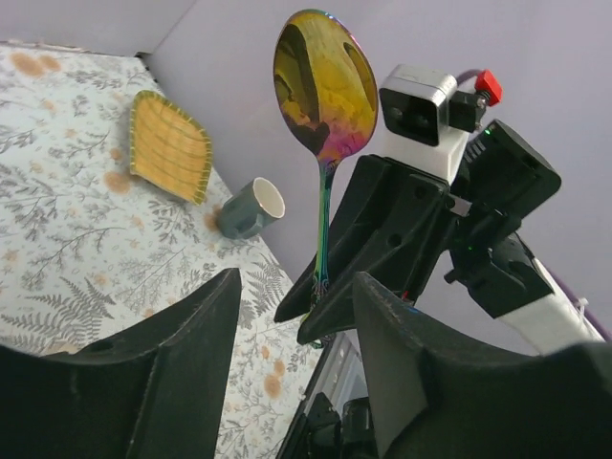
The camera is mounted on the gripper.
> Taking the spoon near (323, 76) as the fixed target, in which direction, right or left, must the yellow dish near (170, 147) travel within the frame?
right
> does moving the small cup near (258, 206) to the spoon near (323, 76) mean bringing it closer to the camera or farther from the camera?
closer
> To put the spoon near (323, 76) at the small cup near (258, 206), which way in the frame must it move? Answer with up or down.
down
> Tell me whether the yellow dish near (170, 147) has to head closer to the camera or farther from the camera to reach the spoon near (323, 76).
closer
